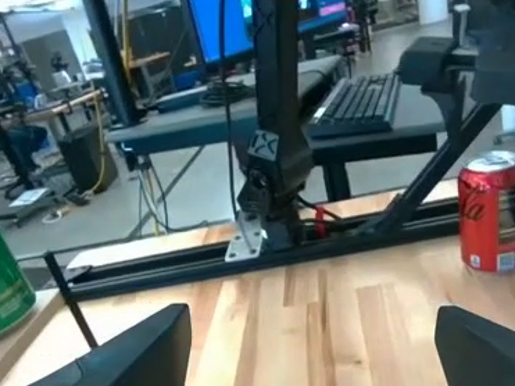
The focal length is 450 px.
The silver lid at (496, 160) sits 42.2 centimeters from the gripper's fingertips.
